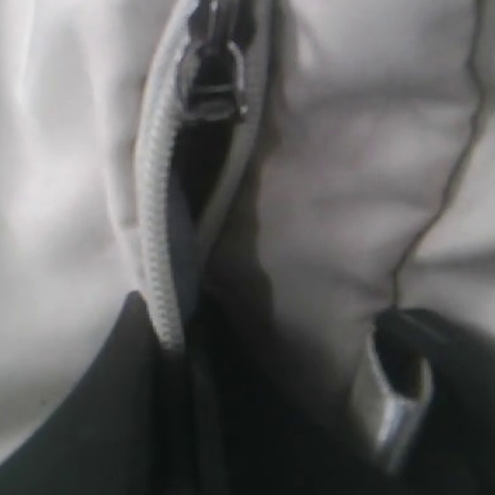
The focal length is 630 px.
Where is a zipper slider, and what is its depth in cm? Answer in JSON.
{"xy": [221, 21], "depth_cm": 10.5}
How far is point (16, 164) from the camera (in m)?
0.152
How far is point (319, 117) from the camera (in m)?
0.110
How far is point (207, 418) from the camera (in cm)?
8.0
